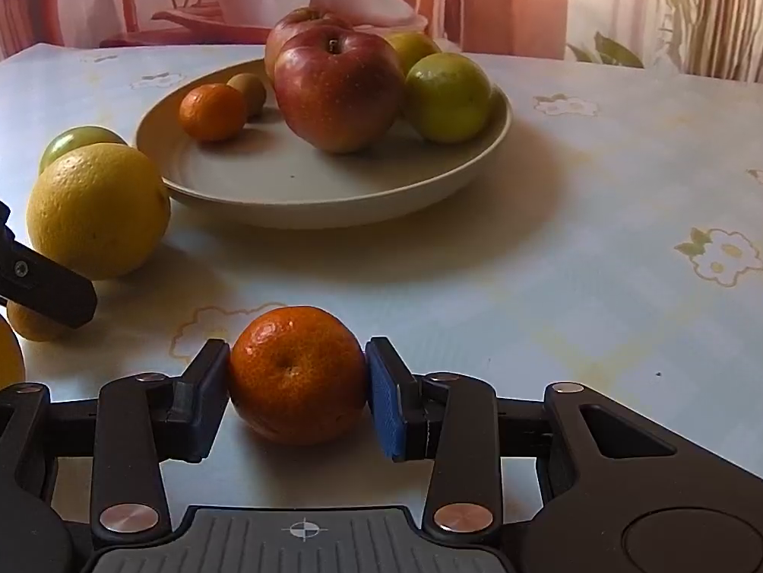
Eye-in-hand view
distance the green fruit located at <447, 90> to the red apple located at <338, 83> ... 2 inches
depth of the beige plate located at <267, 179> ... 11 inches
